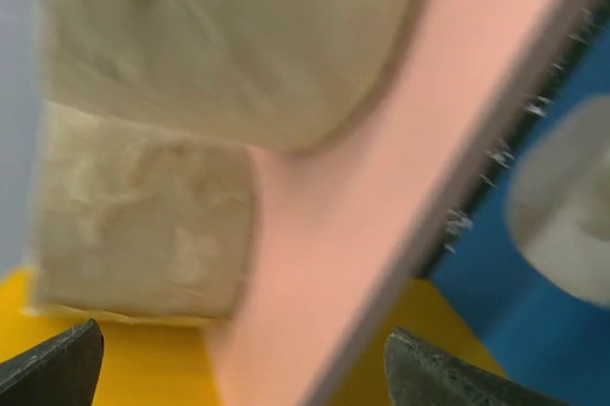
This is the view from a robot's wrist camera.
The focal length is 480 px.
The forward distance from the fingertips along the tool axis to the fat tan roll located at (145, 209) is 9 cm.
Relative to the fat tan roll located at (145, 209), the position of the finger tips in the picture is lower.
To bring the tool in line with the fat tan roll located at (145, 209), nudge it left.
